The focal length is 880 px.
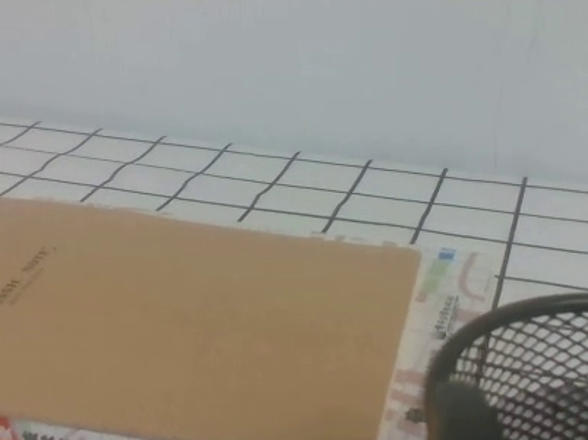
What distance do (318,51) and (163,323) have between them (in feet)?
0.90

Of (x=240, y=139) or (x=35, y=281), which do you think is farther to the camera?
(x=240, y=139)

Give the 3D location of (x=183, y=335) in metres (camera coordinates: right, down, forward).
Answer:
(-0.042, 0.044, 0.332)

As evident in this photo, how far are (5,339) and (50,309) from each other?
2.3 cm

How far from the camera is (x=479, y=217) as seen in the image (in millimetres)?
493

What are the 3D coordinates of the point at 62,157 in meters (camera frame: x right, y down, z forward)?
(-0.151, -0.041, 0.581)

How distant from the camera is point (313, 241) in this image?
39.7 centimetres

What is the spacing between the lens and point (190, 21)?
581 millimetres

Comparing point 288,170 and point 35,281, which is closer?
point 35,281

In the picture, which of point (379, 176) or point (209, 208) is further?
point (379, 176)

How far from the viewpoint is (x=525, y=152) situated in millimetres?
545

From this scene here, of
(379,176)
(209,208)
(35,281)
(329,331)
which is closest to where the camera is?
(329,331)

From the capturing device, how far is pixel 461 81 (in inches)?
21.29

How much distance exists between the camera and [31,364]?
12.55 inches

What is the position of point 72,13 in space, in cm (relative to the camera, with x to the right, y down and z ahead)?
(-14.9, -13.8, 60.5)

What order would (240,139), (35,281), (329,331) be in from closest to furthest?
(329,331) < (35,281) < (240,139)

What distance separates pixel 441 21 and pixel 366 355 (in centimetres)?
27.5

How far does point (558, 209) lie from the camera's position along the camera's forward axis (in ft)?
1.64

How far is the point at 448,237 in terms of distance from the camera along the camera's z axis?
0.47 meters

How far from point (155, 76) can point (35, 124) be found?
102 mm

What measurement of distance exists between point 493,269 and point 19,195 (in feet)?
0.91

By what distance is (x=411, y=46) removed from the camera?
0.54 m
